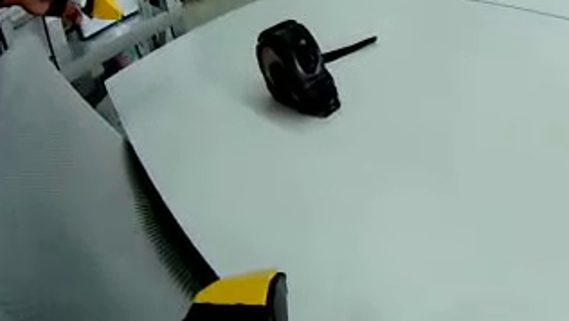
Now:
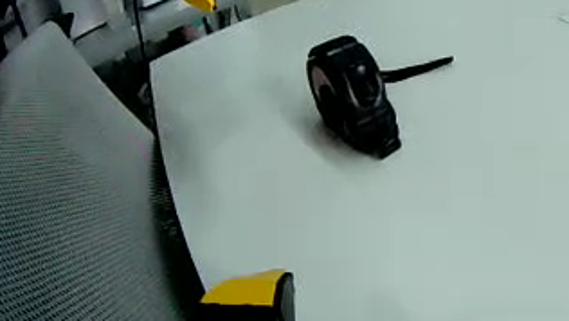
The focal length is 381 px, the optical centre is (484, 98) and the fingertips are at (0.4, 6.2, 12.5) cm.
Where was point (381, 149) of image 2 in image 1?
[325, 110]
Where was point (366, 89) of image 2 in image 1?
[308, 58]
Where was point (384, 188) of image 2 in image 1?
[330, 138]
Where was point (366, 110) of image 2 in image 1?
[310, 76]
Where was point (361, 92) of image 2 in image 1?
[305, 62]
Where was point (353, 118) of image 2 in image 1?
[300, 84]
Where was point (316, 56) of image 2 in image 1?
[264, 39]
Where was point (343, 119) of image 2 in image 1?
[290, 90]
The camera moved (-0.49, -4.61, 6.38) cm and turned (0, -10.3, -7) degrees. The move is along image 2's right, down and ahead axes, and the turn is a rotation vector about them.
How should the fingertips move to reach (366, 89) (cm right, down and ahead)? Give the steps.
Match in image 1: (308, 58)
Lens distortion: too large to triangulate
Depth by eye ≈ 29.3 cm
Right of the camera ≈ -9.4 cm
Down from the camera ≈ -0.7 cm
Offset = (right, down, depth) - fingertips = (-9.4, -0.7, 29.3) - (0.4, 6.2, 12.5) = (-9.8, -6.9, 16.8) cm
Would closing now pinch that exact spot? no
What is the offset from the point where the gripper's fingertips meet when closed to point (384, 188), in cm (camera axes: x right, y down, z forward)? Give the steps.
Match in image 1: (330, 138)
Lens distortion: small
Corrected for the turn = (330, 138) rotated by (0, 10.3, 7) degrees = (401, 122)
Parallax in y = 122 - 188 = -66 px
Pixels from centre = 122 - 98 = 24 px
Depth = (focal length · move down - pixels from centre · move ahead) / parallax = (381 · (-4.61) - 24 · 6.38) / (-66) = (-1756.41 - 153.12) / (-66) = -1909.53 / (-66) = 28.9 cm
Right of the camera ≈ -7.9 cm
Down from the camera ≈ 7.1 cm
Offset = (right, down, depth) - fingertips = (-7.9, 7.1, 28.9) - (0.4, 6.2, 12.5) = (-8.3, 0.9, 16.4) cm
Would closing now pinch that exact spot? no
